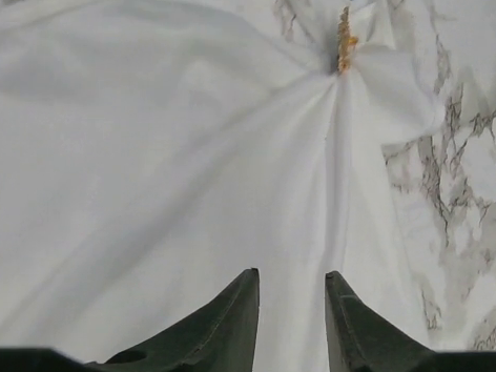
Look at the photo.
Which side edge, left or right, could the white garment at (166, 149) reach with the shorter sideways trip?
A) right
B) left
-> B
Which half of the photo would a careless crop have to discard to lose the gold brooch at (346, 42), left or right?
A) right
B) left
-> A
